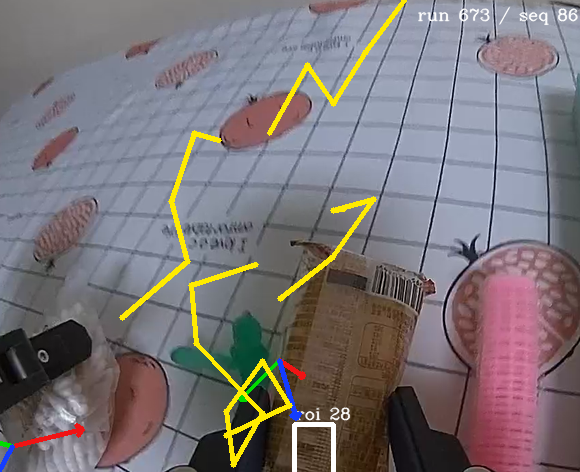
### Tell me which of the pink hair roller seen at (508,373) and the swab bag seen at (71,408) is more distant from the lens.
Of the pink hair roller seen at (508,373) and the swab bag seen at (71,408), the more distant from the viewpoint is the swab bag.

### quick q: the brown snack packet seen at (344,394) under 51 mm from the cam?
no

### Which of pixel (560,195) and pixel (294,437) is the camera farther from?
Looking at pixel (560,195) and pixel (294,437), the one further back is pixel (560,195).

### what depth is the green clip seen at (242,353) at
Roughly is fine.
The camera's distance to the green clip seen at (242,353) comes out to 180 mm.

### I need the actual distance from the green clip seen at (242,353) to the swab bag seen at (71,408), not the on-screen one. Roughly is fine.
The segment joining the green clip seen at (242,353) and the swab bag seen at (71,408) has a length of 79 mm.

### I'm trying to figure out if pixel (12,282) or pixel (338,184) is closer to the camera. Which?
Between pixel (12,282) and pixel (338,184), the one that comes first in depth is pixel (338,184).

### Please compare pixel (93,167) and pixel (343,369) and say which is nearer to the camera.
Comparing how far pixel (93,167) and pixel (343,369) are from the camera, the nearer is pixel (343,369).

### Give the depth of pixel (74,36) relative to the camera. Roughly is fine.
The distance between the lens and pixel (74,36) is 628 mm.

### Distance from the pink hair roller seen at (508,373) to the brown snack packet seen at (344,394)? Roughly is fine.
The pink hair roller seen at (508,373) lies at a distance from the brown snack packet seen at (344,394) of about 58 mm.

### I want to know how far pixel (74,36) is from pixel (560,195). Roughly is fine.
From pixel (74,36) to pixel (560,195) it is 772 mm.

